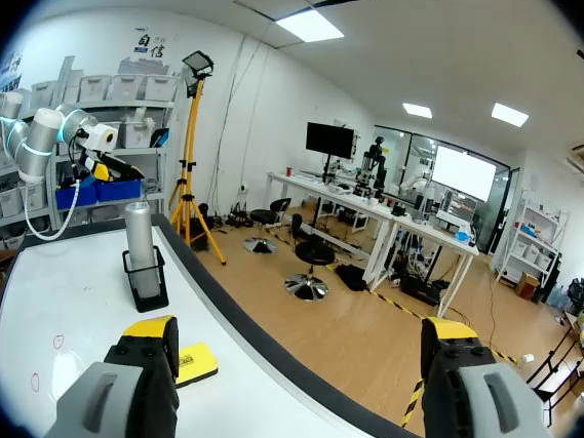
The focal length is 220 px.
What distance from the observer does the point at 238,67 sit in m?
2.298

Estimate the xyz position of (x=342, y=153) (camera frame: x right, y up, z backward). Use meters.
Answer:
(0.577, 0.766, -2.386)

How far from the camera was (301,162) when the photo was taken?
3781 millimetres

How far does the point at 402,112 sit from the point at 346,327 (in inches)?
192.03

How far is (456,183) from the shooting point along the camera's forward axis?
60.12 inches

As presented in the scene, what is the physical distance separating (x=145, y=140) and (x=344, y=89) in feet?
13.260

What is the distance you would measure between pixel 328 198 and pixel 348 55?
7.807 feet

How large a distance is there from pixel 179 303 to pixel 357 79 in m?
4.248

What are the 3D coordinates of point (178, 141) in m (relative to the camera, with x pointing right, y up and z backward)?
(-1.311, 0.903, -2.128)

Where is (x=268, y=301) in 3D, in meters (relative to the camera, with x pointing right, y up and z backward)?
(-0.184, -0.623, -1.561)

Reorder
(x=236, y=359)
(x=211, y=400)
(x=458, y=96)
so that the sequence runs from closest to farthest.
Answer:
(x=211, y=400)
(x=236, y=359)
(x=458, y=96)

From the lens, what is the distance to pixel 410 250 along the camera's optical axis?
8.310 feet

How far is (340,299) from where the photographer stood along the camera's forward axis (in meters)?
1.711

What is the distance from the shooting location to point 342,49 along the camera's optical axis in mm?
2357

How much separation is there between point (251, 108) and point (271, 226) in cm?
170.1

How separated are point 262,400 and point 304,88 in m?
3.930

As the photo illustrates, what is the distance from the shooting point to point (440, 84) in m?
2.250

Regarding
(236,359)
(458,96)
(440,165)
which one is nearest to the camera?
(236,359)

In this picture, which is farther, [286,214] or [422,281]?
[286,214]

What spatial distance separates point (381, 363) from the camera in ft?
3.503

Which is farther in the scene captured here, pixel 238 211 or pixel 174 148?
pixel 238 211

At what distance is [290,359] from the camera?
1.008 feet

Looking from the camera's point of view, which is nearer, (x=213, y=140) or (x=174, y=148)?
(x=174, y=148)
